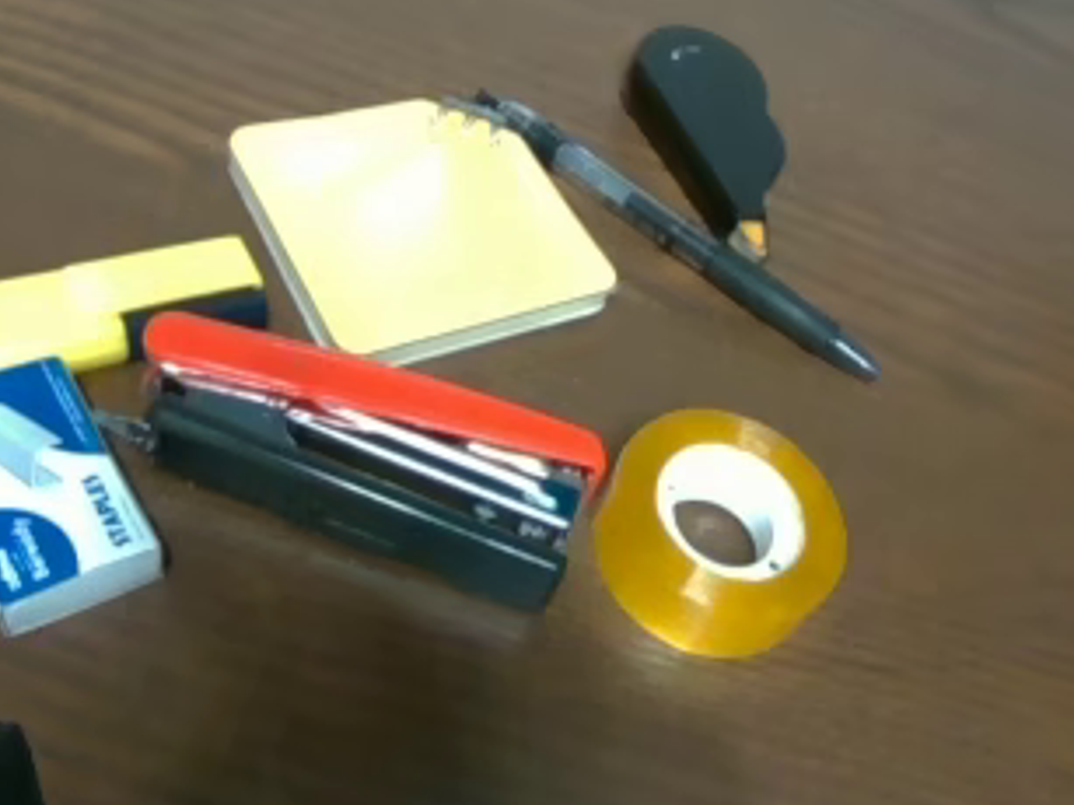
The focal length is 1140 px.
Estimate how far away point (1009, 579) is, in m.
0.290
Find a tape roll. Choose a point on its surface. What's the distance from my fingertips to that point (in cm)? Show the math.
Where the fingertips would meet: pixel (543, 784), depth: about 9.5 cm
Tape roll: pixel (704, 456), depth: about 26.4 cm
Ahead = object depth - fingertip depth = 26.4 - 9.5 = 16.9 cm
Right of the fingertips: about 3.6 cm
Down from the fingertips: about -1.6 cm
Straight-line distance = sqrt(ahead^2 + right^2 + down^2) = sqrt(16.9^2 + 3.6^2 + (-1.6)^2) = 17.4 cm
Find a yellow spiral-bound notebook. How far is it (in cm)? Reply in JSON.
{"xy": [432, 246], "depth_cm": 29.4}
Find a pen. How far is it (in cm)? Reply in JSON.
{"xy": [750, 288], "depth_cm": 32.3}
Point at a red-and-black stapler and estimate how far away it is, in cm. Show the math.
Pixel: (400, 463)
Opposite edges: (149, 359), (571, 528)
Span in pixels = sqrt((571 - 149)^2 + (528 - 359)^2) = 455 px
Real span: about 9.6 cm
Distance from the camera = focal length * real span / span in pixels = 1140 * 9.6 / 455 = 24.1 cm
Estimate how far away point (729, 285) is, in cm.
32.6
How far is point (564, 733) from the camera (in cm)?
23.1
